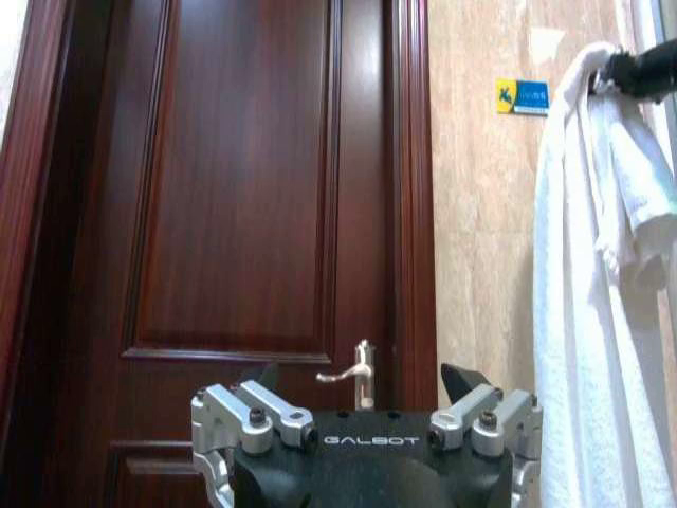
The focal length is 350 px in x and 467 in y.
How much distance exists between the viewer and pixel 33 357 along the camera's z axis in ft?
2.082

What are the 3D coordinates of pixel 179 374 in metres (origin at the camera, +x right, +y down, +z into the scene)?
(-0.346, 0.187, 0.718)

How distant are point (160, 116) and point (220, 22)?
23.7cm

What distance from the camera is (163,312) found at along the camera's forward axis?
0.738m

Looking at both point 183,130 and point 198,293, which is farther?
point 183,130

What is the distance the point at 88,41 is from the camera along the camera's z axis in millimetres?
771

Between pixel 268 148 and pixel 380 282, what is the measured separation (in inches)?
13.98

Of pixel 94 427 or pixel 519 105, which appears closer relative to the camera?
pixel 94 427

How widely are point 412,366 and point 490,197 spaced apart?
12.62 inches

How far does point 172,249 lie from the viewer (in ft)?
2.502

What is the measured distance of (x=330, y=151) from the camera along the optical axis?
82.7 centimetres

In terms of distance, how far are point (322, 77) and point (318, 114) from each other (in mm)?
77

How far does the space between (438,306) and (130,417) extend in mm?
648

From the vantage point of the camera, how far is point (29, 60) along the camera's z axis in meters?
0.686

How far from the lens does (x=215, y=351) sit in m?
0.732

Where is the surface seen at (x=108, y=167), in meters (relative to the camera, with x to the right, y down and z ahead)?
(-0.539, -0.150, 0.781)

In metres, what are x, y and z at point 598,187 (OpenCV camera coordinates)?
(0.386, -0.077, 0.520)

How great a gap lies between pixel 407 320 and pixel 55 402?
71.6 cm

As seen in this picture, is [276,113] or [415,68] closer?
[415,68]

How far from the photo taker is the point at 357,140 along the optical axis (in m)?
0.835

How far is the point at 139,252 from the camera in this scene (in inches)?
29.75
